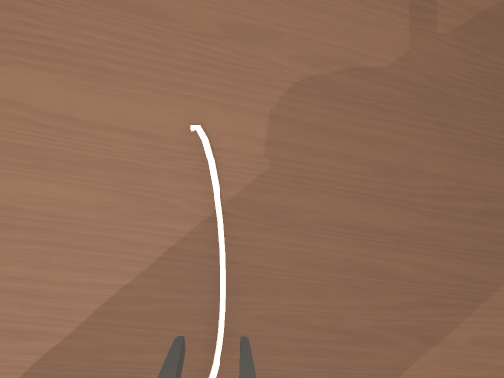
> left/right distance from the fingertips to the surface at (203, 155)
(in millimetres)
left: 26
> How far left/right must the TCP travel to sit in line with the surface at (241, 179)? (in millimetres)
right: 5
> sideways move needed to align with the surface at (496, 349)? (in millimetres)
right: 245
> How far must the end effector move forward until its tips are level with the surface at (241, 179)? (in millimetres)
195
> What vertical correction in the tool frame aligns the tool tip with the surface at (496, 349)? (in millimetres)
down: 199
